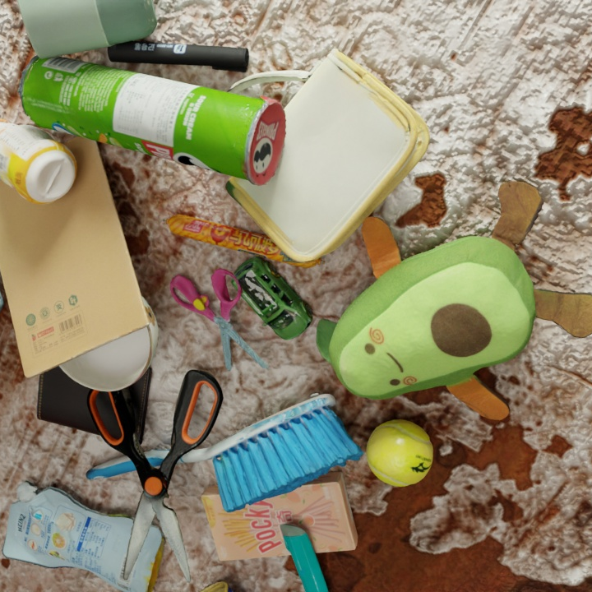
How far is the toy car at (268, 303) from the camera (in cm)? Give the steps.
Edges: (240, 264), (303, 332)
True span ≈ 9.0 cm
Span in pixels = √((303 - 240)² + (332 - 264)²) = 93 px
Focal length ≈ 750 px
Distance = focal length × true span / span in pixels = 750 × 9.0 / 93 = 72.6 cm
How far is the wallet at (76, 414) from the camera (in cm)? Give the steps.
Edges: (38, 390), (147, 405)
True span ≈ 12.1 cm
Span in pixels = √((147 - 38)² + (405 - 390)²) = 110 px
Distance = focal length × true span / span in pixels = 750 × 12.1 / 110 = 82.5 cm
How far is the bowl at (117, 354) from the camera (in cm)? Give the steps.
Edges: (73, 381), (154, 314)
True span ≈ 10.7 cm
Span in pixels = √((154 - 73)² + (381 - 314)²) = 105 px
Distance = focal length × true span / span in pixels = 750 × 10.7 / 105 = 76.4 cm
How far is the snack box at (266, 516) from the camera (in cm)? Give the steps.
Edges: (209, 526), (351, 510)
True span ≈ 15.5 cm
Span in pixels = √((351 - 209)² + (526 - 510)²) = 143 px
Distance = focal length × true span / span in pixels = 750 × 15.5 / 143 = 81.3 cm
